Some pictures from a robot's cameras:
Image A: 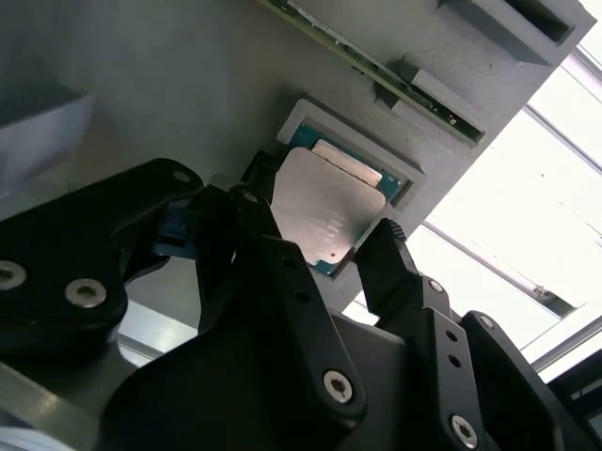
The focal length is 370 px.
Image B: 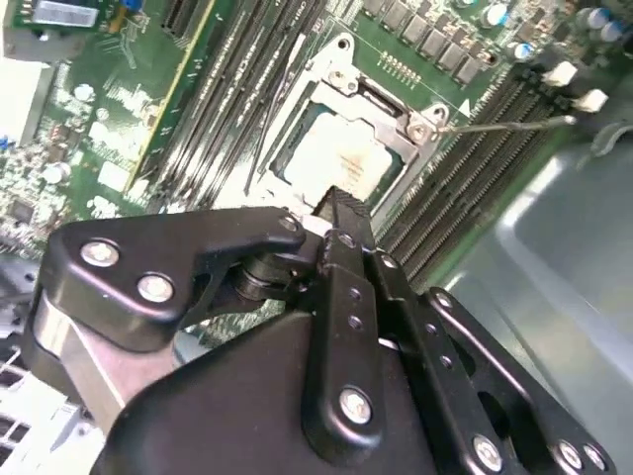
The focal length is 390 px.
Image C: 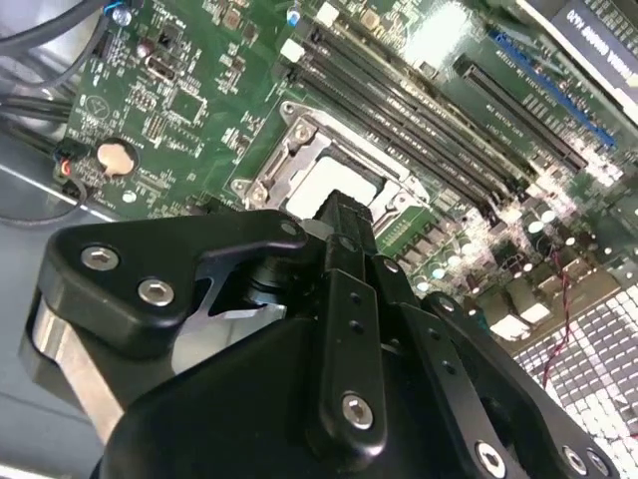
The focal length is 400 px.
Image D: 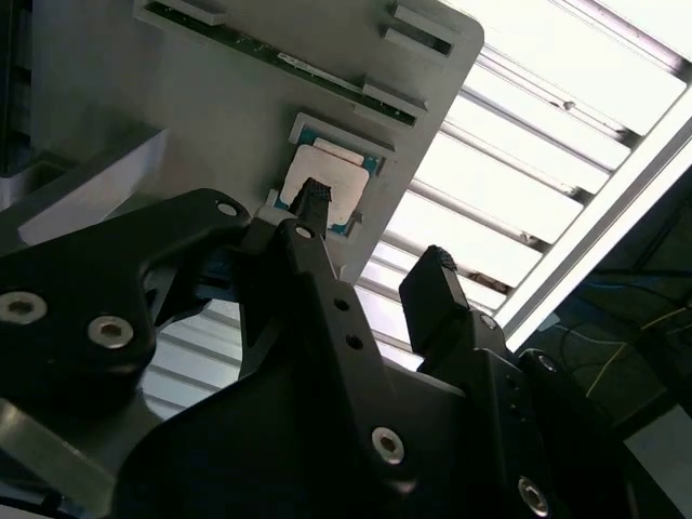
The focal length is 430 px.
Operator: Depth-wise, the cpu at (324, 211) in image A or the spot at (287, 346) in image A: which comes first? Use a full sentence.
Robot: Looking at the cpu at (324, 211) in image A and the spot at (287, 346) in image A, what sits nearer the lens is the spot at (287, 346) in image A.
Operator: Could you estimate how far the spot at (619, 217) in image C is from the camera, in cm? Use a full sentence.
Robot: Relative to the camera, the spot at (619, 217) in image C sits at a depth of 23.2 cm.
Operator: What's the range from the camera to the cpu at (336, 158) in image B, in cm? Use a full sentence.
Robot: The cpu at (336, 158) in image B is at a depth of 19.5 cm.
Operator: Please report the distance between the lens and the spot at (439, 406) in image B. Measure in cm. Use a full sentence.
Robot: The camera depth at the spot at (439, 406) in image B is 7.4 cm.
